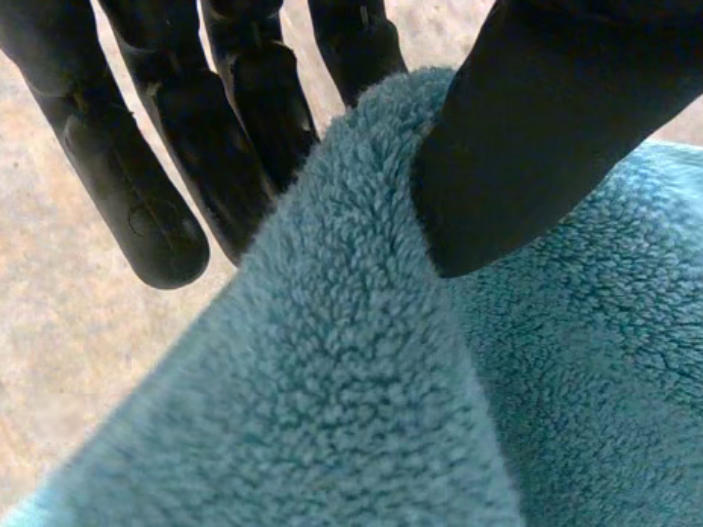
The range from the camera to the point at (18,82) is 0.63 m.
The range from the camera to the point at (134,341) is 0.64 m.
The range from the camera to the point at (31,297) is 0.62 m.
The range from the camera to the point at (305,68) is 0.70 m.
The range from the camera to the point at (28,106) is 0.63 m.
The range from the camera to the point at (2,115) is 0.63 m.
